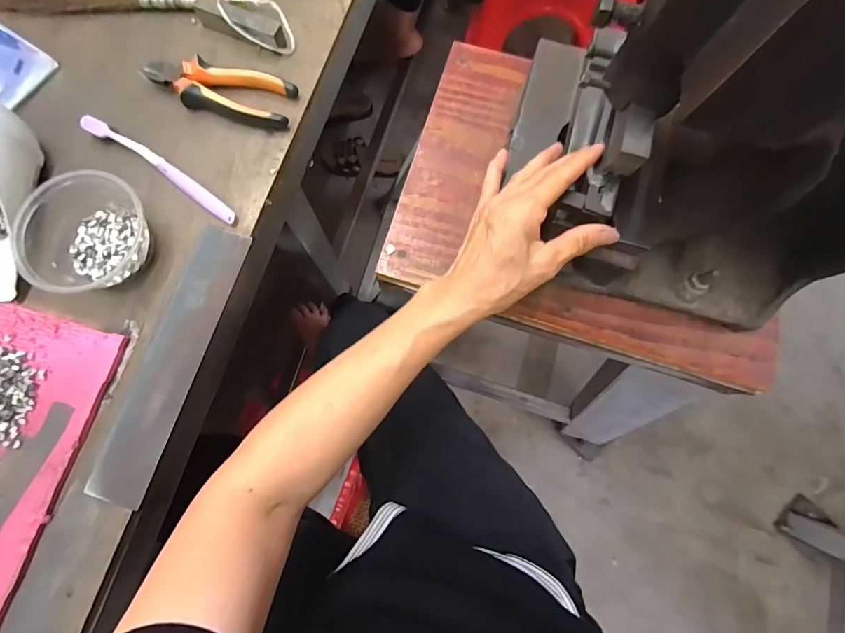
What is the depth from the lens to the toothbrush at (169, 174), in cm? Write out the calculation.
Edges: (81, 116), (236, 218)
Real size parallel to the image plane ≈ 18.2 cm
Size in the image = √((236 − 81)² + (218 − 116)²) = 186 px
Focal length ≈ 420 px
Depth = focal length × real size / size in the image = 420 × 18.2 / 186 = 41.1 cm
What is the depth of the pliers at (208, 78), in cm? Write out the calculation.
Edges: (145, 77), (287, 117)
Real size parallel to the image plane ≈ 15.1 cm
Size in the image = √((287 − 145)² + (117 − 77)²) = 148 px
Depth = focal length × real size / size in the image = 420 × 15.1 / 148 = 42.9 cm
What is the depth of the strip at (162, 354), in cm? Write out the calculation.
Edges: (226, 230), (109, 503)
Real size parallel to the image plane ≈ 26.6 cm
Size in the image = √((226 − 109)² + (503 − 230)²) = 297 px
Depth = focal length × real size / size in the image = 420 × 26.6 / 297 = 37.6 cm
